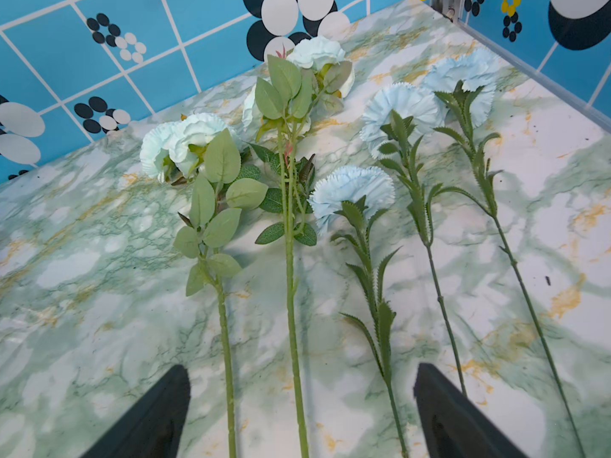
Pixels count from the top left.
The camera sees point [547, 236] at a depth of 9 inches.
distance from point [108, 241] to point [397, 139] is roughly 14 inches
Relative to the camera, point [108, 241] sits at a depth of 13 inches.
Of point [40, 351] and point [372, 20], the one with the larger depth is point [372, 20].
The 3D distance between point [547, 236] and point [504, 135] comes to 4 inches.
The distance from the camera to point [308, 231] comes out to 10 inches.
Taking depth into account, point [308, 231] and point [40, 351] are 11 inches apart.
